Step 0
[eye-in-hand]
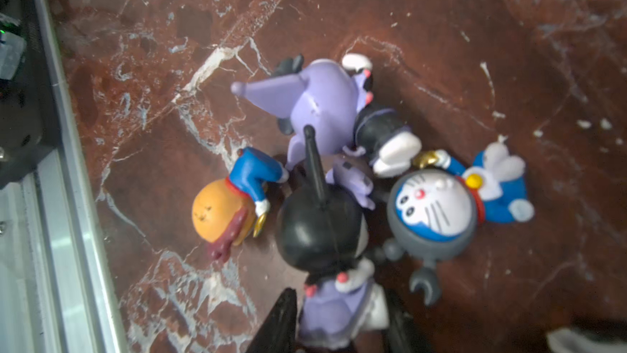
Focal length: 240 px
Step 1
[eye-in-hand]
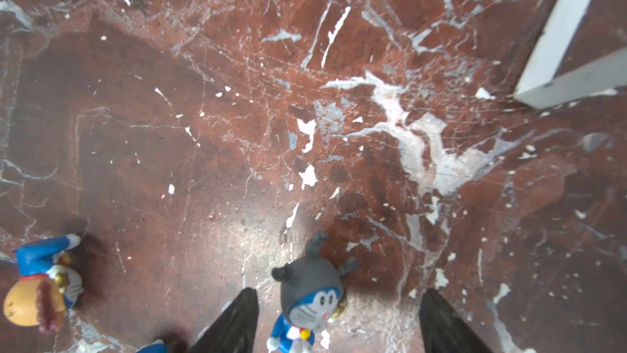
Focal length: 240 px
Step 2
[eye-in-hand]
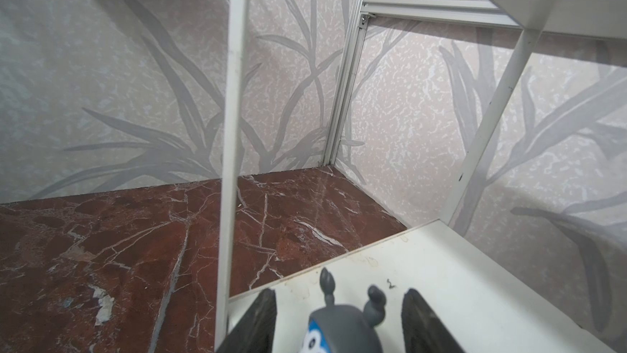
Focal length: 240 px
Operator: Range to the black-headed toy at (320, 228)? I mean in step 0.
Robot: 0.079 m
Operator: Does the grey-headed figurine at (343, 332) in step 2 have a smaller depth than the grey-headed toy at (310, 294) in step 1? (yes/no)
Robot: yes
